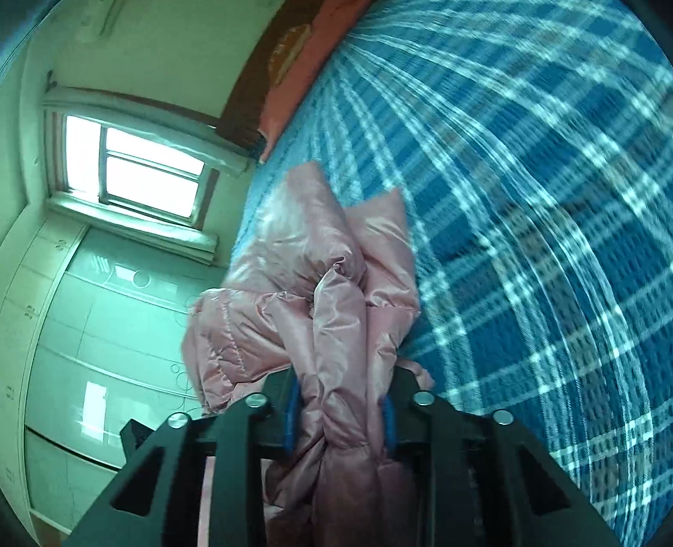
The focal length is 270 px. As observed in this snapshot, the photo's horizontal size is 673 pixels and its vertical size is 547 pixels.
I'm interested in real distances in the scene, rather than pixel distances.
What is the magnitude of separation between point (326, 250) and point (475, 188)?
78 mm

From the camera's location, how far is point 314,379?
96mm

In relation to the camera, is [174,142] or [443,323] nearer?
[443,323]

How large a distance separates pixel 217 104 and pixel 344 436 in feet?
6.208

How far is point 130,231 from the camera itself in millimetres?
1879

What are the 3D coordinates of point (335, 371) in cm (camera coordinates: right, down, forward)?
(0.0, 3.5, 9.1)

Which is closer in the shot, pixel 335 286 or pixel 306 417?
pixel 306 417

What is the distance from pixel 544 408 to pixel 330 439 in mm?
75

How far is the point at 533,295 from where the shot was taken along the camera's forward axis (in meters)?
0.076

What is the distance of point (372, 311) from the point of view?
11.4 centimetres

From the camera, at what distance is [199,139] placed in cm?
136.2

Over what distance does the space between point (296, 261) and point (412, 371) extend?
78mm

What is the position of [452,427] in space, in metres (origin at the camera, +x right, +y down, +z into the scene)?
(0.033, 0.044, 0.061)

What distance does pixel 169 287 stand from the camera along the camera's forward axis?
6.800 ft

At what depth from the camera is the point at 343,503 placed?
0.226 feet

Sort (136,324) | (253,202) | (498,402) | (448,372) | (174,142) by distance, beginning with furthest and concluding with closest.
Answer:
(136,324), (174,142), (253,202), (448,372), (498,402)

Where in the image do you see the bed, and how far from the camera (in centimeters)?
[531,208], 8.3 centimeters

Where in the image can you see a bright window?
(147, 170)

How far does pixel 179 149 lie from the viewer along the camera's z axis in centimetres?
136.8
